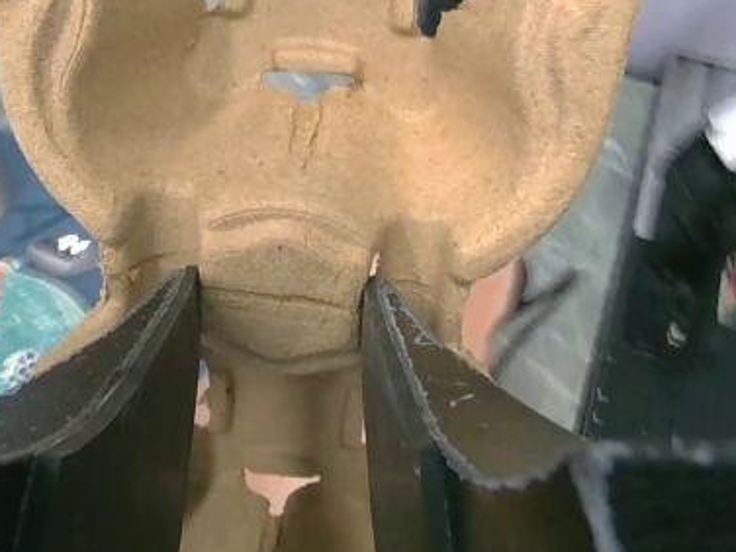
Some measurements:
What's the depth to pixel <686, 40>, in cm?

~86.0 cm

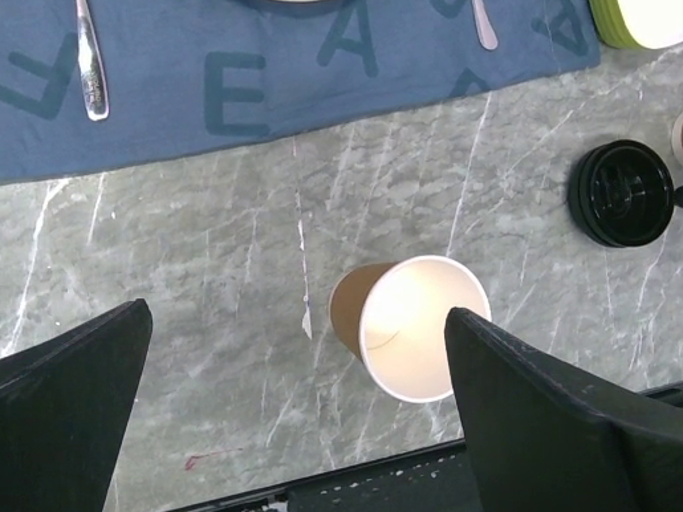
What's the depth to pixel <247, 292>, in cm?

~36.2 cm

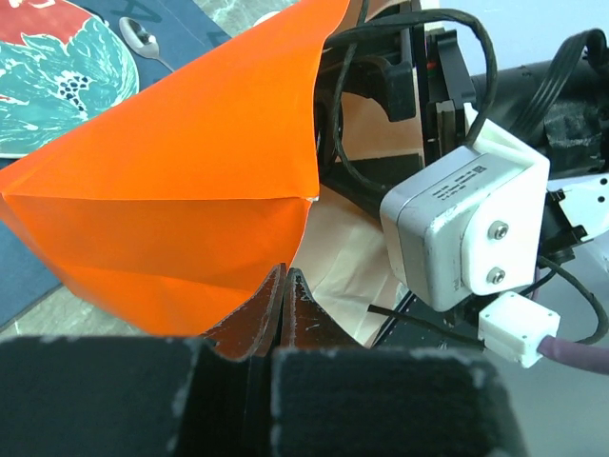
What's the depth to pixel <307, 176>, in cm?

~13.4 cm

